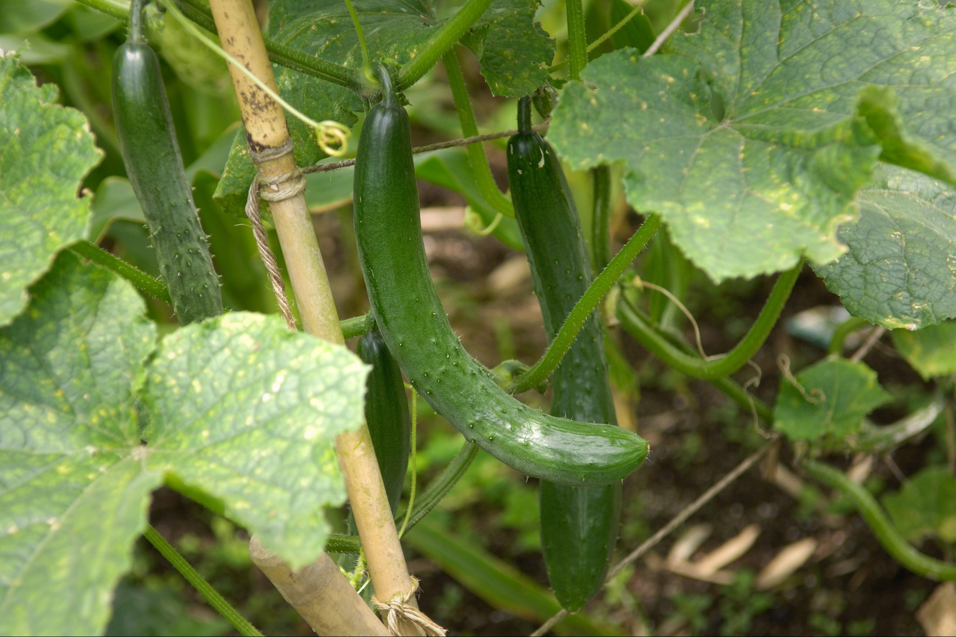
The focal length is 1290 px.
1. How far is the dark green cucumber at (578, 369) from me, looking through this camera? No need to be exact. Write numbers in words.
sixty-one centimetres
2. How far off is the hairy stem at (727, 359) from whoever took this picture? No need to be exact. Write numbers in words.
sixty-five centimetres
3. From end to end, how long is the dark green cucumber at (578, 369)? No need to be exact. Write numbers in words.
twenty-four centimetres
